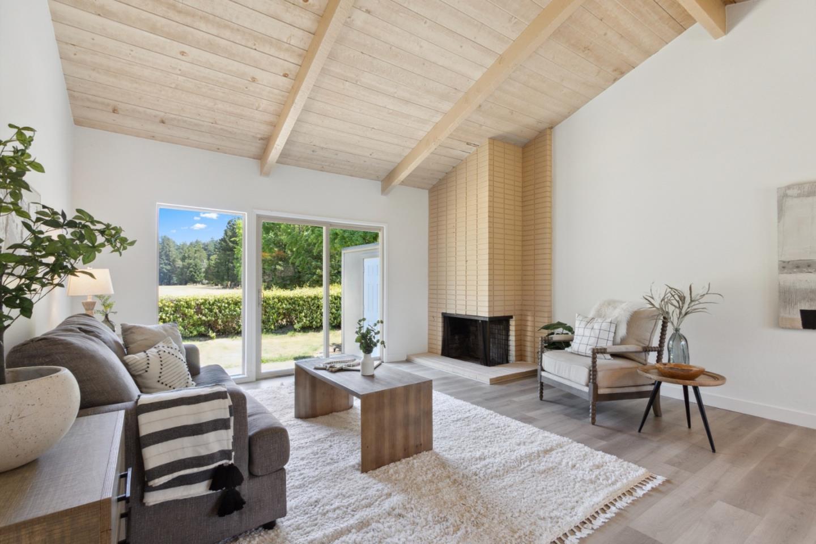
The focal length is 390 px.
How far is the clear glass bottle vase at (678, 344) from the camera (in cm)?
341.4
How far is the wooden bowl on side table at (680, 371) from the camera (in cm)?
274.0
